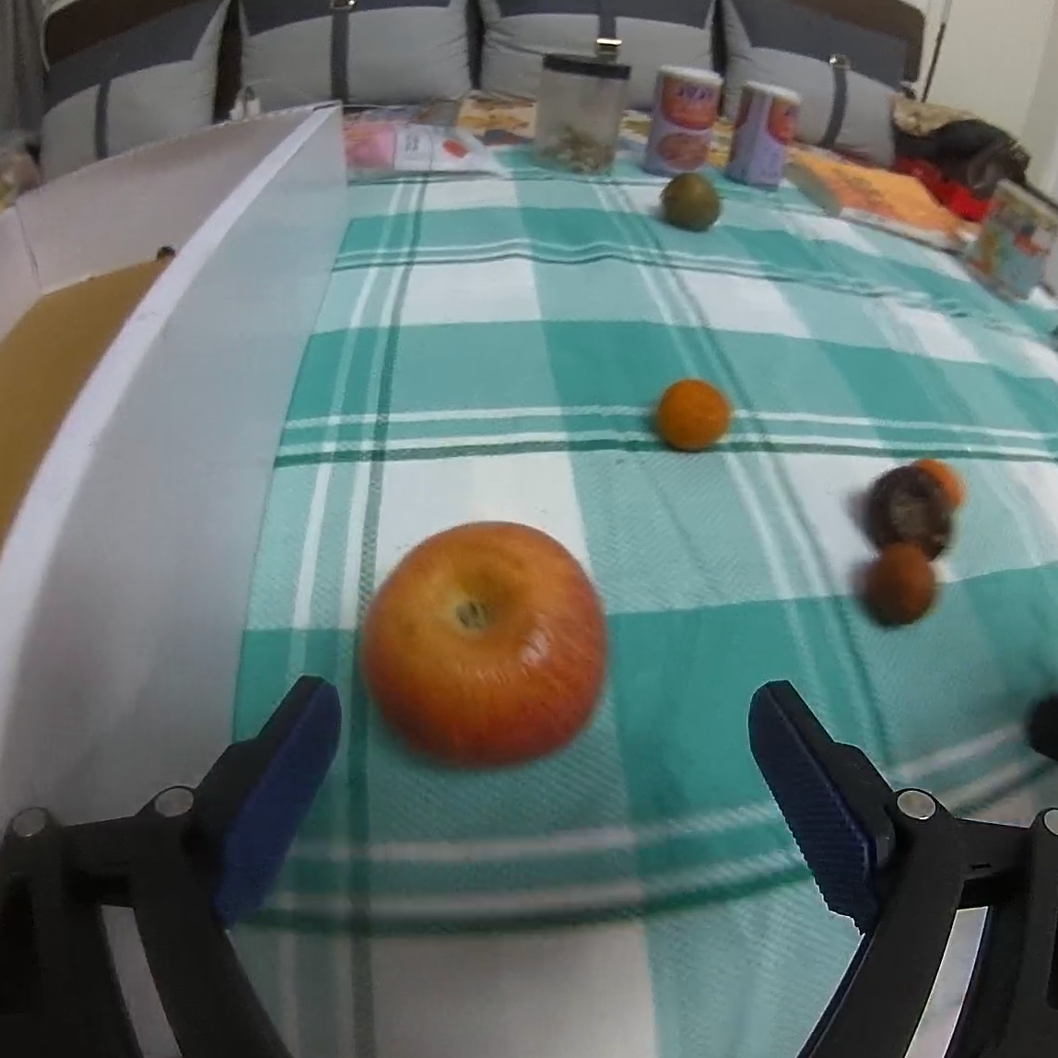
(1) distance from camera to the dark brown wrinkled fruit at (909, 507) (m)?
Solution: 0.202m
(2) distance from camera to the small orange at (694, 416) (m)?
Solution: 0.227m
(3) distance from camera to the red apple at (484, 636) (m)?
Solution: 0.133m
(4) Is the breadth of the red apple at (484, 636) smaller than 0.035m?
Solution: No
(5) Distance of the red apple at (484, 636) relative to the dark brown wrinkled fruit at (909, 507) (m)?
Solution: 0.184m
